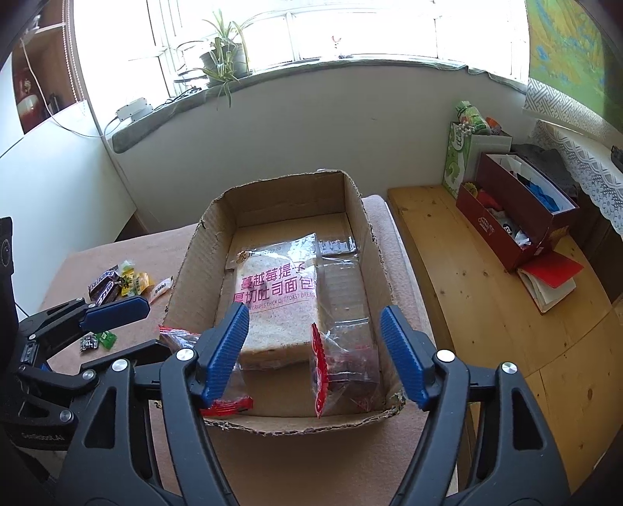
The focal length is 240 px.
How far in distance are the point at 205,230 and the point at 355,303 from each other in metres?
0.181

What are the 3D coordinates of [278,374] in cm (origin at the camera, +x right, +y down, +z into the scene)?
(-2.8, 10.6, 17.8)

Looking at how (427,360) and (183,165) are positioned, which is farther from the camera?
(183,165)

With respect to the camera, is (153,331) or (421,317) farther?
(153,331)

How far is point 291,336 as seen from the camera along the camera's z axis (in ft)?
0.545

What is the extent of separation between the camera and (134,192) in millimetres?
719

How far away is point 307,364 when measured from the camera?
7.06 inches

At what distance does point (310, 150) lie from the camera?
0.683 m

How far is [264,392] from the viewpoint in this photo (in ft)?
0.548

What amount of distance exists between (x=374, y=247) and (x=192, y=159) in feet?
2.308

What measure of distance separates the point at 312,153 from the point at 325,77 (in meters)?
0.238

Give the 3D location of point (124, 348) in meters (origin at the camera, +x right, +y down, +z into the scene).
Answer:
(-0.239, 0.130, 0.213)

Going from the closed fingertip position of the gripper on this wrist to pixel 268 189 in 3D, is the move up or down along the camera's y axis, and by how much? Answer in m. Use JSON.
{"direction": "up", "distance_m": 0.108}

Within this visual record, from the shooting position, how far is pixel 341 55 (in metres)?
0.946

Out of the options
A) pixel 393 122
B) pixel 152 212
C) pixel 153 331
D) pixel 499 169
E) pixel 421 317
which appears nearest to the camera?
pixel 421 317

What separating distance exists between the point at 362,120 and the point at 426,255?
41.8cm

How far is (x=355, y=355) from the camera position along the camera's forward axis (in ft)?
0.508

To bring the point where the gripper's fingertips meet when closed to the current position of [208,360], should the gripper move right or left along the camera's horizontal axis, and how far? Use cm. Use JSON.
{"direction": "left", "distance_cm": 3.7}

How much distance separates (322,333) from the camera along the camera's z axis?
0.160 m

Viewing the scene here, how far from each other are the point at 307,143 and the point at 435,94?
16.88 inches

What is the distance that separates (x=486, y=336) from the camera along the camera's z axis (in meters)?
0.379

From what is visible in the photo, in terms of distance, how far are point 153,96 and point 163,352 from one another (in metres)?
1.449

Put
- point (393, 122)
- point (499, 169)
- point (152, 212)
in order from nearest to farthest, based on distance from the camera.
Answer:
point (499, 169)
point (393, 122)
point (152, 212)

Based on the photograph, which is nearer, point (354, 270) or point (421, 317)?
point (421, 317)

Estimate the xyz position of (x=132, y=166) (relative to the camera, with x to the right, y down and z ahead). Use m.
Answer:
(-0.645, -0.285, 0.647)

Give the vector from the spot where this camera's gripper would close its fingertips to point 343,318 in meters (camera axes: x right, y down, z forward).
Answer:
(0.027, 0.029, 0.079)

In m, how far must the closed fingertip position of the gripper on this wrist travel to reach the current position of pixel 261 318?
0.070
